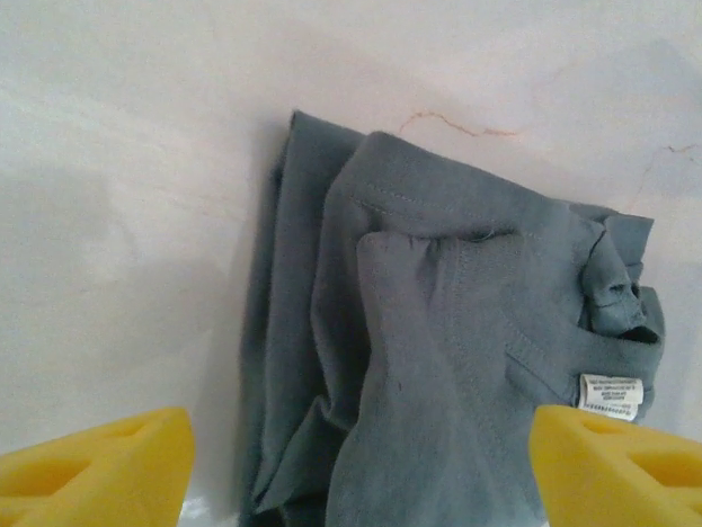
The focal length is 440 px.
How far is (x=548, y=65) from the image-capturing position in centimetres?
24.2

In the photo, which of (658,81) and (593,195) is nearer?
(593,195)

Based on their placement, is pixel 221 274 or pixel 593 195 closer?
pixel 221 274

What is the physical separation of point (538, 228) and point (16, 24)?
0.172 m

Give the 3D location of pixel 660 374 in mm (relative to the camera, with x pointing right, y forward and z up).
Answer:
(260, 365, -93)

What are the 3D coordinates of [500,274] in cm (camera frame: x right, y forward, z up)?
(5.3, 15.7, -0.4)

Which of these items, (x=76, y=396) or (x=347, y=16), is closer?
(x=76, y=396)

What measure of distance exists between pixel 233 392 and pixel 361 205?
83mm

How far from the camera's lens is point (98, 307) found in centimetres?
13.5

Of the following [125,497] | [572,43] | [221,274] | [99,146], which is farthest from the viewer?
[572,43]

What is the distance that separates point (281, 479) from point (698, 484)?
0.406ft

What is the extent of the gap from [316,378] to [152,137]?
94 millimetres

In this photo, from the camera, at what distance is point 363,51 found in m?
0.177

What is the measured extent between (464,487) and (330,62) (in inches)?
6.25

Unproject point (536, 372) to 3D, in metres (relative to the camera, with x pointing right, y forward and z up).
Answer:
(0.072, 0.169, -0.042)

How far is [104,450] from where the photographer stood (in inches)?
2.84

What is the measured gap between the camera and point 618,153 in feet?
0.958

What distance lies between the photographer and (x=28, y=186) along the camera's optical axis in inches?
4.84

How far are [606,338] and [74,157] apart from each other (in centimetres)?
20.9

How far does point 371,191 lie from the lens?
138 millimetres

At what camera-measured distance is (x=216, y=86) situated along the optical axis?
0.484ft

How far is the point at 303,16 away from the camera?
162 mm

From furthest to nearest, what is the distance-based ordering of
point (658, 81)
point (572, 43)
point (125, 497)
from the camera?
1. point (658, 81)
2. point (572, 43)
3. point (125, 497)
